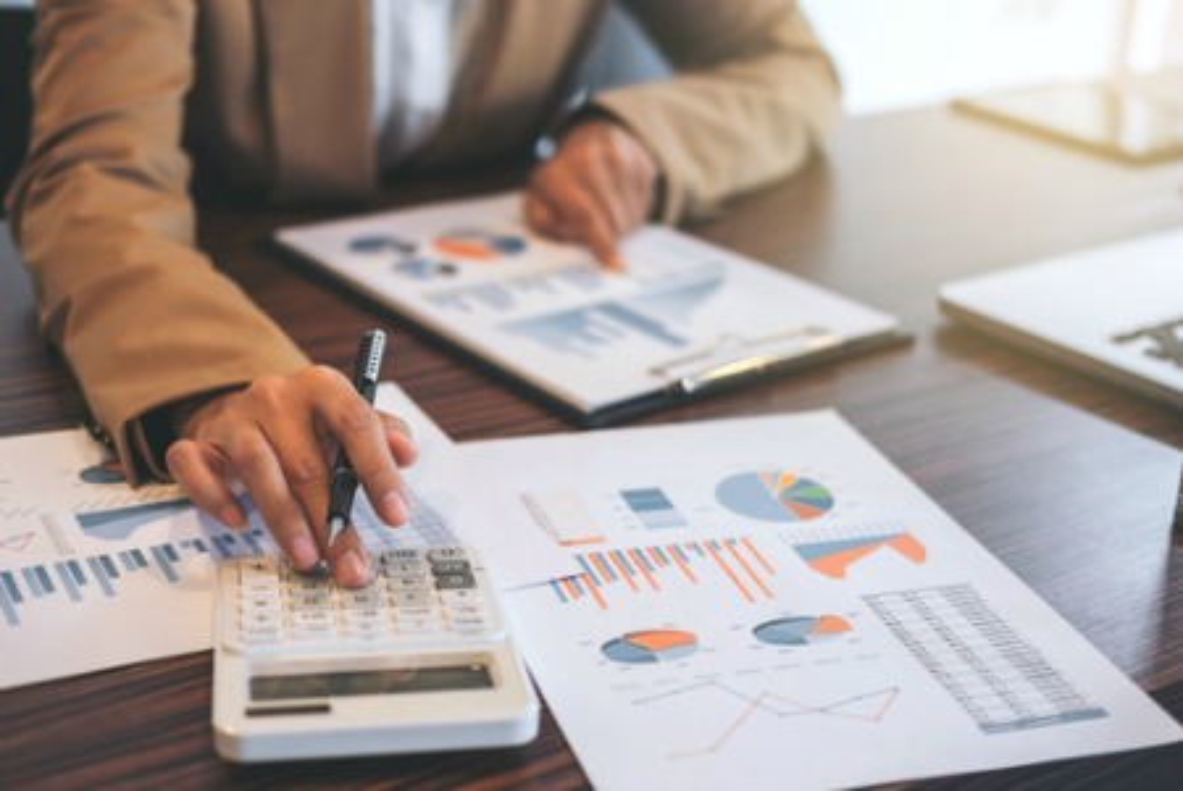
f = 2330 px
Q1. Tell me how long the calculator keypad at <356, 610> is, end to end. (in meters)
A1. 0.104 metres

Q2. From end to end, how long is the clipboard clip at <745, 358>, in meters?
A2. 0.101 metres

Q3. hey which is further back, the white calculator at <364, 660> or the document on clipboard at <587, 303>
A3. The document on clipboard

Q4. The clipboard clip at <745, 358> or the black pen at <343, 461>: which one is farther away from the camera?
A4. The clipboard clip

